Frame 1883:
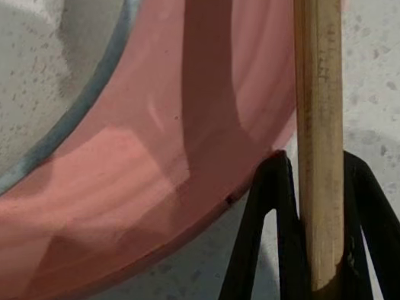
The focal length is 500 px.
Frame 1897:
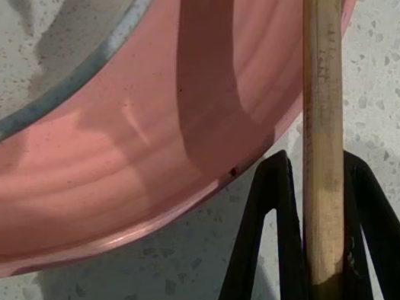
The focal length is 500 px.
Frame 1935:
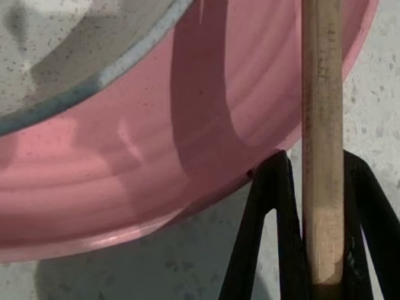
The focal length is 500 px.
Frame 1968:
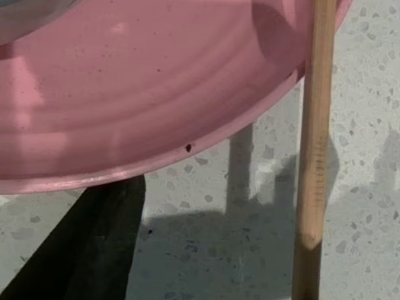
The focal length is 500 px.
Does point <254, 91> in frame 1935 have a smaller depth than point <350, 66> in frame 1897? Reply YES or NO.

YES

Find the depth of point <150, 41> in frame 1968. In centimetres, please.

approx. 14.3 centimeters

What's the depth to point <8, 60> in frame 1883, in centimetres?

approx. 14.1 centimeters

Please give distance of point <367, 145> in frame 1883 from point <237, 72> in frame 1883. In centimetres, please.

approx. 5.7 centimeters

